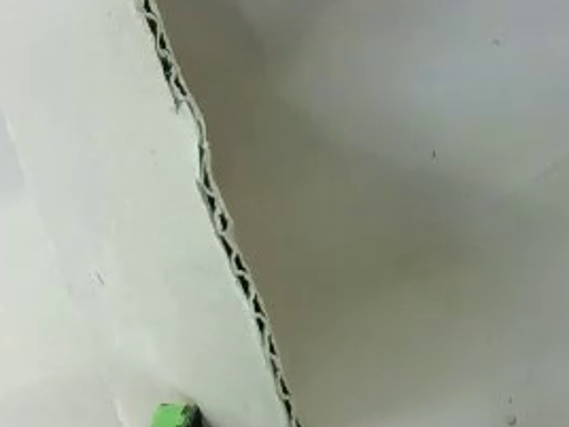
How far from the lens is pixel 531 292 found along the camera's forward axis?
30.8 centimetres

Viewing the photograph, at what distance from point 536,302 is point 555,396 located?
0.145 ft

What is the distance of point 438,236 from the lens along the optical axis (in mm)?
308

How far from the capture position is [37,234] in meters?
0.32

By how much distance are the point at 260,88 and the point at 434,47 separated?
7.1 centimetres

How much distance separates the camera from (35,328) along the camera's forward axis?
32.7 centimetres

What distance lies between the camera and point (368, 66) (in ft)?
0.99

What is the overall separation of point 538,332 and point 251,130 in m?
0.15

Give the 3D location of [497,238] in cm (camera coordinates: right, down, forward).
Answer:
(8.7, 1.1, 30.6)

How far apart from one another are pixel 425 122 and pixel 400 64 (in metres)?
0.03

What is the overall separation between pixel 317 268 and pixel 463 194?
2.64 inches

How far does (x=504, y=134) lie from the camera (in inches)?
11.81

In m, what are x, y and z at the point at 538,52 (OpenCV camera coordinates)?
(0.101, -0.065, 0.294)

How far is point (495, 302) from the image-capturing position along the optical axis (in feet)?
1.02

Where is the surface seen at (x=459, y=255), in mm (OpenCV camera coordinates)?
(71, 18, 309)

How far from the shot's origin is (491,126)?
0.30 meters

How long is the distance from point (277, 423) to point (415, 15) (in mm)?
208

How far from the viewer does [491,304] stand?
0.31 meters
